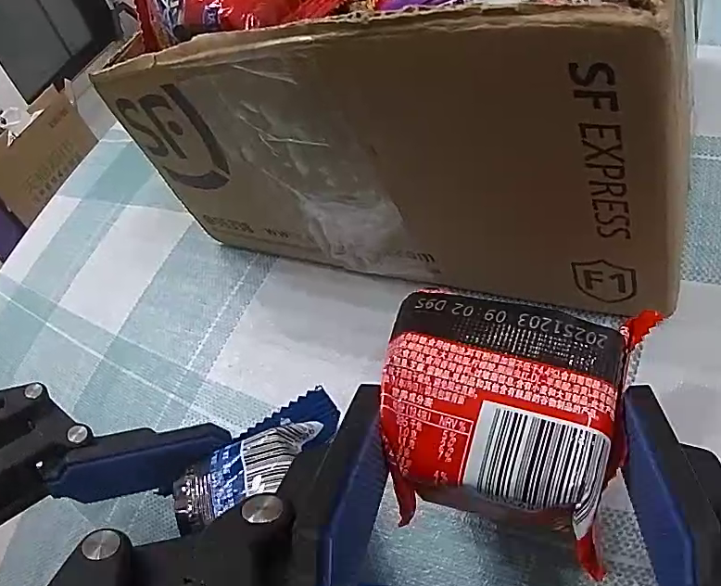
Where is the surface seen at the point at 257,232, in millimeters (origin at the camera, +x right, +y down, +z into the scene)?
(-43, -24, 230)

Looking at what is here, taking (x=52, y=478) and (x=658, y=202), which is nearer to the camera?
(x=658, y=202)

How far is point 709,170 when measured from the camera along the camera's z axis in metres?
0.18

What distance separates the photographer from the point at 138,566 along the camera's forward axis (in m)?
0.08

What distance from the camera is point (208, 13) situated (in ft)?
0.54

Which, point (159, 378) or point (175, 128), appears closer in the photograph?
point (175, 128)

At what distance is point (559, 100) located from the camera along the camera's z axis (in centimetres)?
10.4

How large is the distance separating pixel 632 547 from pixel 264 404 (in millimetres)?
129

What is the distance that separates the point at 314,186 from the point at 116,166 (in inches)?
11.28

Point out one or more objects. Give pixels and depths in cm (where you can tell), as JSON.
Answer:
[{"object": "red snack packet", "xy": [507, 416], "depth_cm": 10.3}, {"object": "box", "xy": [477, 140], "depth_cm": 12.6}, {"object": "blue snack packet", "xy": [257, 453]}]

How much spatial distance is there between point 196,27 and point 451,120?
0.10 metres

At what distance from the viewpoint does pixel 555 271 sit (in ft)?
0.51

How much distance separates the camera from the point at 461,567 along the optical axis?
0.14 metres

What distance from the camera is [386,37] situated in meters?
0.11

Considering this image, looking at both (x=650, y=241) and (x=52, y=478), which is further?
(x=52, y=478)

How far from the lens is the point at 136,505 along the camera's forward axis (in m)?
0.20

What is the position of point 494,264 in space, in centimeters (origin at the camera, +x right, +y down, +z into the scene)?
(4.0, -0.8, 16.5)

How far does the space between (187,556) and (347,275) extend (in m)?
0.15
